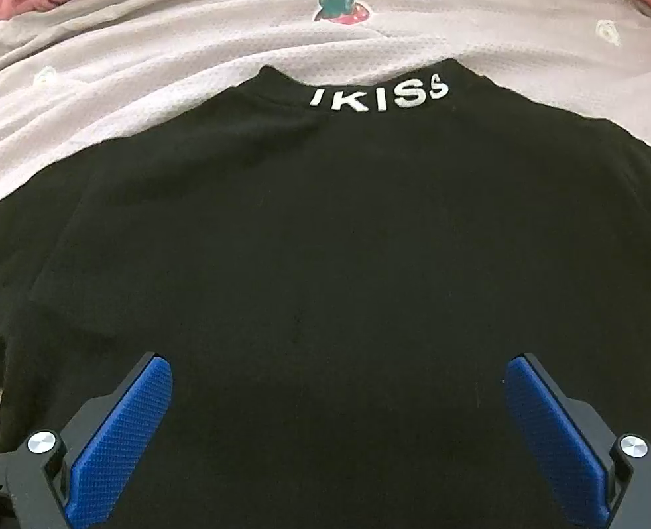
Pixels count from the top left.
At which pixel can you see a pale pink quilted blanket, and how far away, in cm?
[203, 43], 29 cm

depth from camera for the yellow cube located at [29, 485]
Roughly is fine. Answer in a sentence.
I can't see the yellow cube here.

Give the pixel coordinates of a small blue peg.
I can't see the small blue peg here.

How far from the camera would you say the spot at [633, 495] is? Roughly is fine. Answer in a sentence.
The spot at [633, 495] sits 5 cm from the camera.

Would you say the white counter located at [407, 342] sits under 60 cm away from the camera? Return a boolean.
This photo doesn't show any white counter.

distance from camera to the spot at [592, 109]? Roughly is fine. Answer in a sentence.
The distance between the lens and the spot at [592, 109] is 25 cm.

